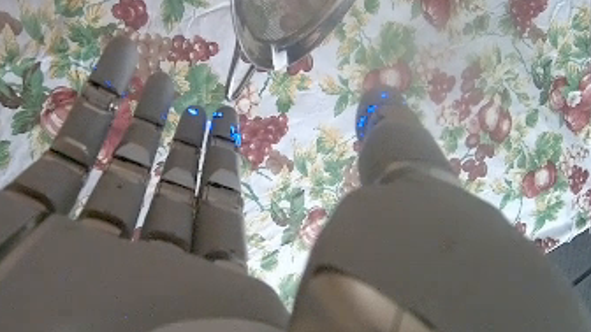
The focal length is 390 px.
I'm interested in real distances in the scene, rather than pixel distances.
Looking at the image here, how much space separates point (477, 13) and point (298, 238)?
19.98 inches

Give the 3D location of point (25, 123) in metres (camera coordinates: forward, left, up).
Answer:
(0.441, 0.342, 0.049)

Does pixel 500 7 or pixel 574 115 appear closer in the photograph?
pixel 500 7

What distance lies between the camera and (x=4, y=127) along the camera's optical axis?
430 mm

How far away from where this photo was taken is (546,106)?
3.036 feet

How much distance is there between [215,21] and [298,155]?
231mm

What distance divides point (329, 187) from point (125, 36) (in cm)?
38.9

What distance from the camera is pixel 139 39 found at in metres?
0.491

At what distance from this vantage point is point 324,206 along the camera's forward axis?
2.237 ft

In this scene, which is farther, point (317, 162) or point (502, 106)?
point (502, 106)

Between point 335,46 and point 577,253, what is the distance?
1969 mm

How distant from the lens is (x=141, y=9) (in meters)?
0.486

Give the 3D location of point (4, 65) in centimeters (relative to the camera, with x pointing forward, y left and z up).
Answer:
(41.7, 35.4, 11.3)

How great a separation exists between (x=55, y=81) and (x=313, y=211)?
0.434 m

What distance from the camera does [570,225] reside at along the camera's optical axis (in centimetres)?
103.5

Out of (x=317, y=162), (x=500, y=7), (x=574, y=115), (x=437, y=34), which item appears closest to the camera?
(x=317, y=162)

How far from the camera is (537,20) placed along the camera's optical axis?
0.866m

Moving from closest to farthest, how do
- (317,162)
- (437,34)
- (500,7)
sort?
(317,162), (437,34), (500,7)

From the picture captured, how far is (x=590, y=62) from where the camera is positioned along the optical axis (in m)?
0.965

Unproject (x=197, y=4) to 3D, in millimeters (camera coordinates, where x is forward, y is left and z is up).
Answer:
(522, 137, 208)

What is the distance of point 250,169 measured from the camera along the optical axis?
60.5 centimetres

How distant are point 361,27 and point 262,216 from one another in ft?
1.068
